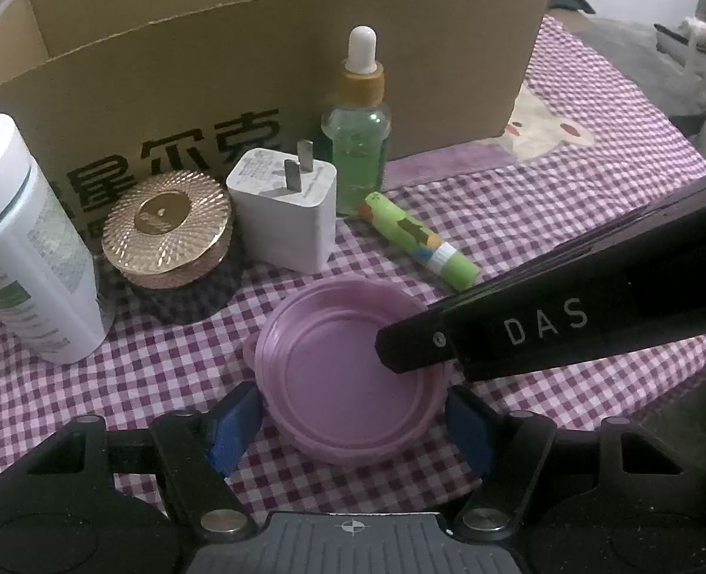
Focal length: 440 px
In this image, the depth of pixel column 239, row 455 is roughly 0.12 metres.
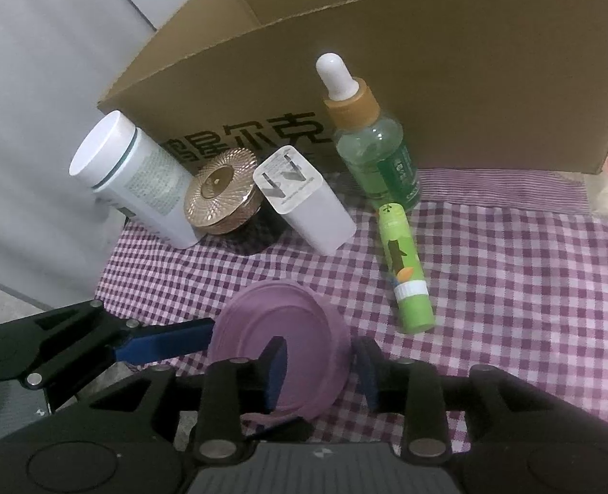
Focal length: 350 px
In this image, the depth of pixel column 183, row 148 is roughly 0.25 metres.
